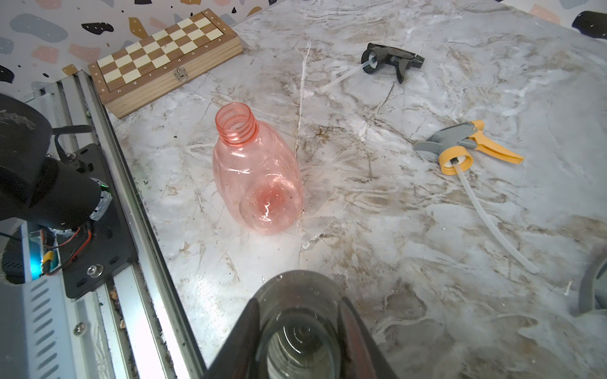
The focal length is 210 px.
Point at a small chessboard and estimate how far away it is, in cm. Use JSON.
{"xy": [159, 49], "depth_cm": 37.5}
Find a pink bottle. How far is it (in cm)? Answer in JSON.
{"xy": [256, 170], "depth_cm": 16.5}
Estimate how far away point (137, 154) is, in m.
0.31
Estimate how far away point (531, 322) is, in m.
0.19
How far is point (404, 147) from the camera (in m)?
0.28
